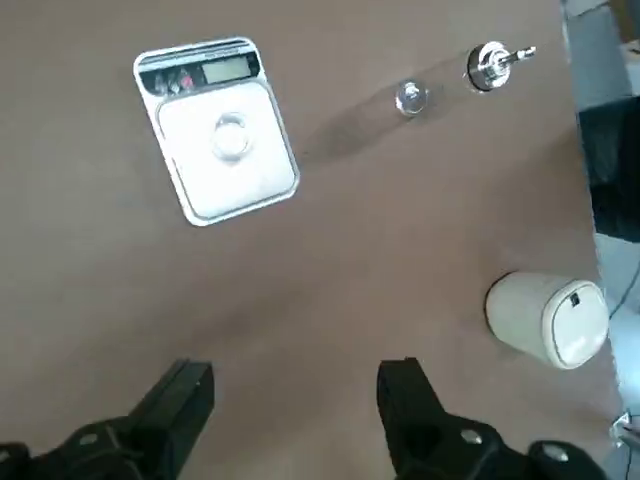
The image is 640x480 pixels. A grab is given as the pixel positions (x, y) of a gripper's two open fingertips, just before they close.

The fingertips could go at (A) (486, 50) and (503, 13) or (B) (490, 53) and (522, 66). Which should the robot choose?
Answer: B

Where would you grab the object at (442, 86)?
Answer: [[499, 34], [515, 83]]

